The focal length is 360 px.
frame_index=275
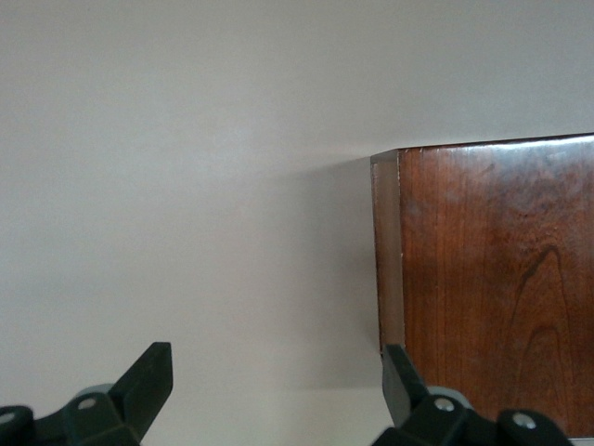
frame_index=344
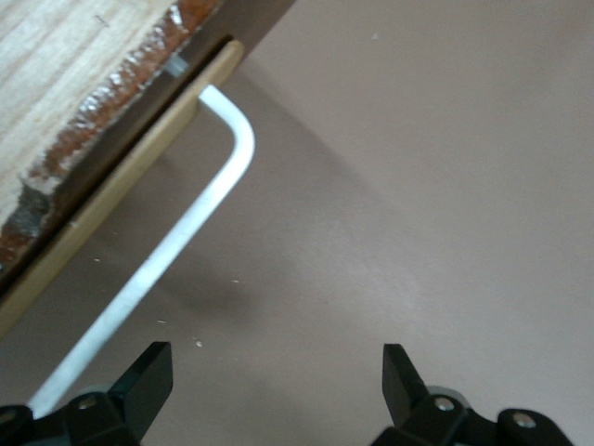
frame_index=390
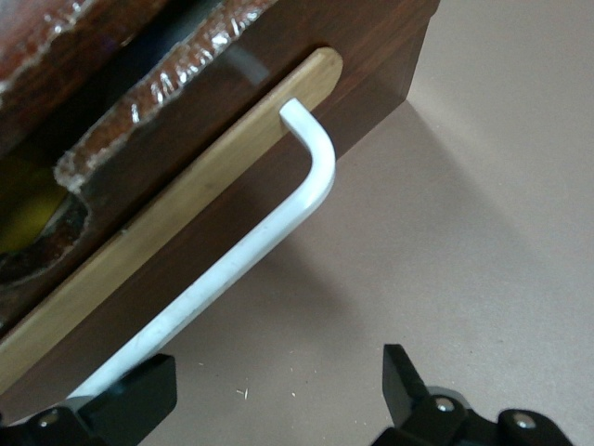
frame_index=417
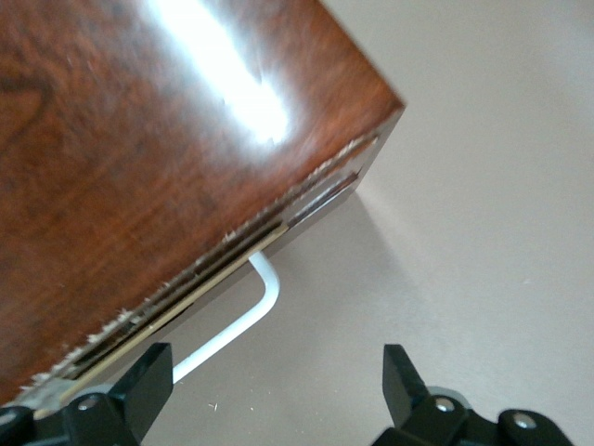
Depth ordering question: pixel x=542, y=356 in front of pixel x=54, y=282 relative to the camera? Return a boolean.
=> False
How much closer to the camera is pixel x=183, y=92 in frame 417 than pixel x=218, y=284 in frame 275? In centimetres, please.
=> 47.9 cm
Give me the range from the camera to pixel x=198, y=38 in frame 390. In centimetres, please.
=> 9.1 cm
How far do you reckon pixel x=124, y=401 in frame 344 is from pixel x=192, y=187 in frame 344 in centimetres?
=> 19.0 cm
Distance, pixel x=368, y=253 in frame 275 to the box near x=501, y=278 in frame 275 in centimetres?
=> 24.2 cm
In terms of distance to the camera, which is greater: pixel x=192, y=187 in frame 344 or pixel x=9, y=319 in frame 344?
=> Pixel x=192, y=187 in frame 344
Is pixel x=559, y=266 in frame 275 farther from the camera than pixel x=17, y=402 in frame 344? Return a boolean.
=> True
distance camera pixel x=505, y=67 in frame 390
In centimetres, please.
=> 26.1 cm
